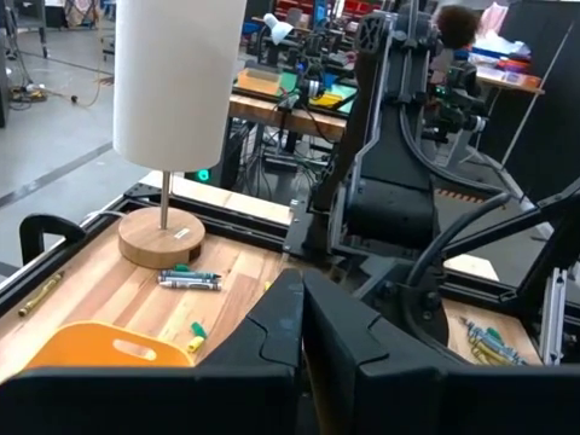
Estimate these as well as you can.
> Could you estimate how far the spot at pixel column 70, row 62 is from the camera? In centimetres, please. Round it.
490
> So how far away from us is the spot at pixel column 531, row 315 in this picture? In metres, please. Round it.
0.68
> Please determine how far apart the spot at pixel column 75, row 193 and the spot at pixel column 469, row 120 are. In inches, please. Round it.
87
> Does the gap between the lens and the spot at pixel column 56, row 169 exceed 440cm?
No.
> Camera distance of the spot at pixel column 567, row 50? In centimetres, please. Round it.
340
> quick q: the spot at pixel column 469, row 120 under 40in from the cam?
No.
